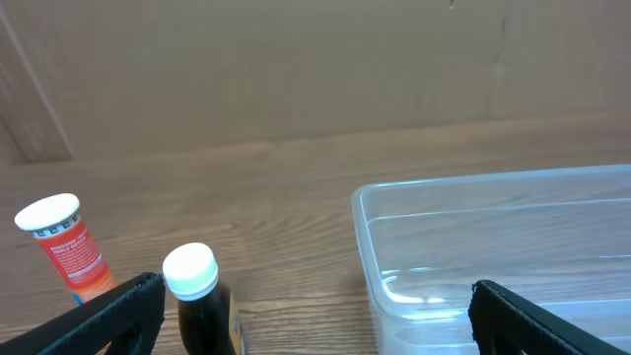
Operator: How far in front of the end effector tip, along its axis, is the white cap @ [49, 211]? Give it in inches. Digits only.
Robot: 4
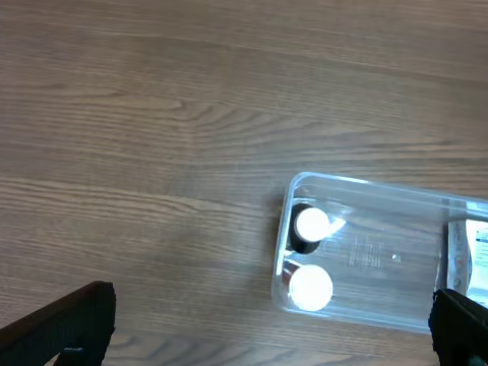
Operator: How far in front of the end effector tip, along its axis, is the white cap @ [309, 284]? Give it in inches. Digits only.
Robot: 5
